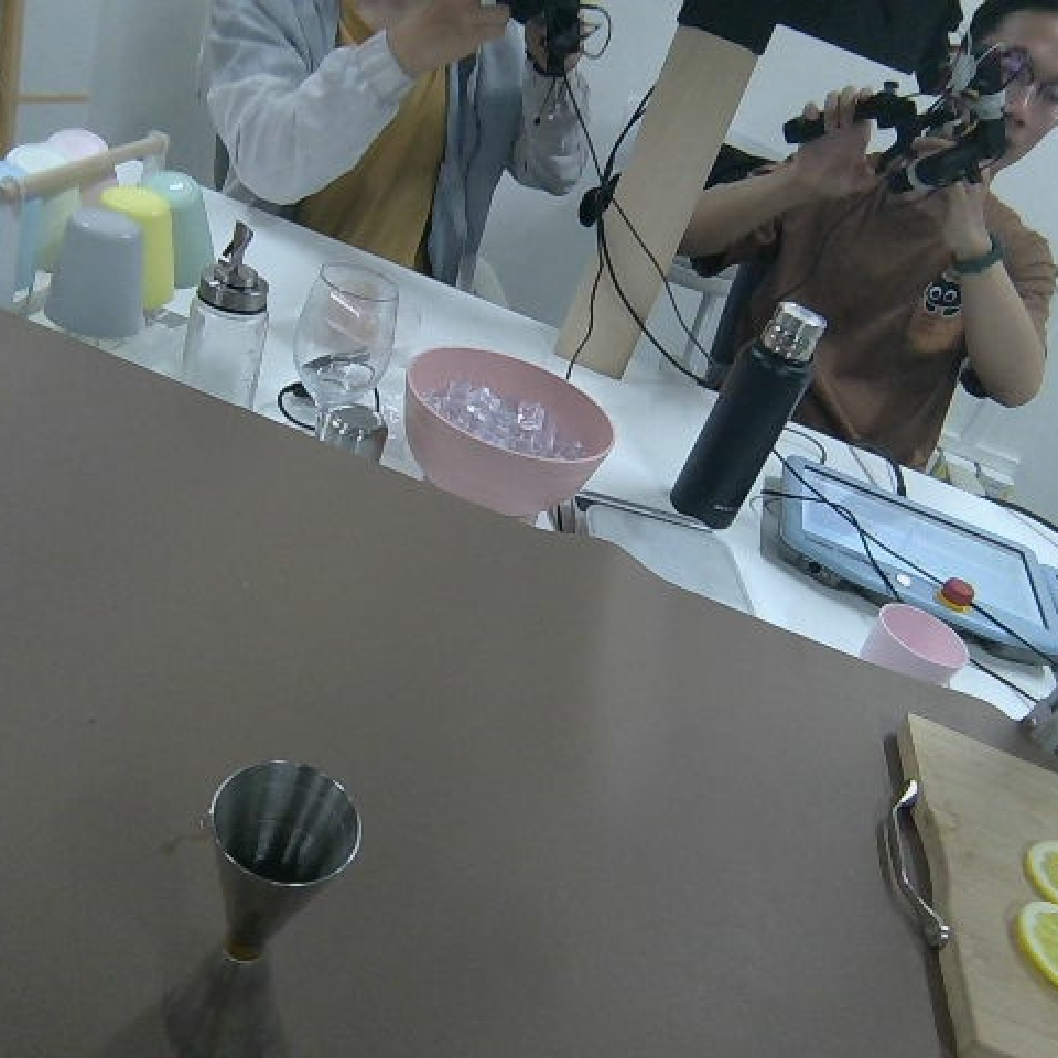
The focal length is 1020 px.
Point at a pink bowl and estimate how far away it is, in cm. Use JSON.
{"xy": [472, 468], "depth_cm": 85.2}
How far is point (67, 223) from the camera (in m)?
0.782
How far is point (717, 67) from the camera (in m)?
1.104
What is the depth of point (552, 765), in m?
0.543
